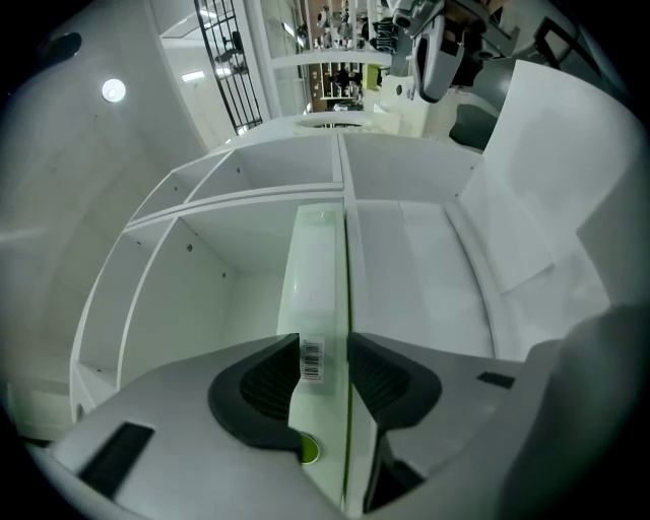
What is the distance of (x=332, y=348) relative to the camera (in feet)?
0.335

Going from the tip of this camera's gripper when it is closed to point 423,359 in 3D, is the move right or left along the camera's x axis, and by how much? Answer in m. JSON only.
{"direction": "right", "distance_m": 0.032}

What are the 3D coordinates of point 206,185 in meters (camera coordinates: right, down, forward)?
(-0.269, -0.170, 0.282)

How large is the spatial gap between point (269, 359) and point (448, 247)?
1.909ft

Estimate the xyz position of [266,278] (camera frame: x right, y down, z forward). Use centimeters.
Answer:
(-15.7, 5.4, 40.3)

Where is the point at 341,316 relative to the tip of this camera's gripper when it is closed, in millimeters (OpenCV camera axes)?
(5, -10, 1)

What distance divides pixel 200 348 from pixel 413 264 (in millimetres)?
577

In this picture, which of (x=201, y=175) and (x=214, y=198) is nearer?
(x=214, y=198)

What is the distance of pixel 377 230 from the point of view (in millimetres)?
479

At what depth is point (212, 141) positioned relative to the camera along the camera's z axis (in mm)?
3331

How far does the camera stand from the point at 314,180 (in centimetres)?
46.6

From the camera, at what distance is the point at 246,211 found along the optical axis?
22.2 cm

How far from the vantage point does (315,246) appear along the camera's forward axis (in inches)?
5.31

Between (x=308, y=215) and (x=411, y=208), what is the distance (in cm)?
52.8

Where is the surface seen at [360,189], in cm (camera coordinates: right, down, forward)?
(12.9, -25.0, 51.4)

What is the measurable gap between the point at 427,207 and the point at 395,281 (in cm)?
37.3

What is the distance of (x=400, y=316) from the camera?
0.336 metres

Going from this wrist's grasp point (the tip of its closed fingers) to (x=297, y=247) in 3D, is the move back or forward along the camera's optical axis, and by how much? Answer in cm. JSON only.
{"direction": "forward", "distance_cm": 2.6}

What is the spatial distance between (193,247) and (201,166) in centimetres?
35.6

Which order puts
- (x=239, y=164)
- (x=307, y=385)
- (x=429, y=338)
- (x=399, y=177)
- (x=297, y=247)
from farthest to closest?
(x=399, y=177)
(x=239, y=164)
(x=429, y=338)
(x=297, y=247)
(x=307, y=385)

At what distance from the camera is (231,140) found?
4.156 ft

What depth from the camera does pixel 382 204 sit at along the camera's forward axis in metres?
0.540

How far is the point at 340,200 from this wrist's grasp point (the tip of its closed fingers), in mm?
166

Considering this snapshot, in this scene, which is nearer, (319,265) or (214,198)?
(319,265)

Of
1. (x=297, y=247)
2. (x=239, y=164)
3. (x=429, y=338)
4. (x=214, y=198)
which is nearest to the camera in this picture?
(x=297, y=247)

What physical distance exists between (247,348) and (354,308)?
3.45 inches
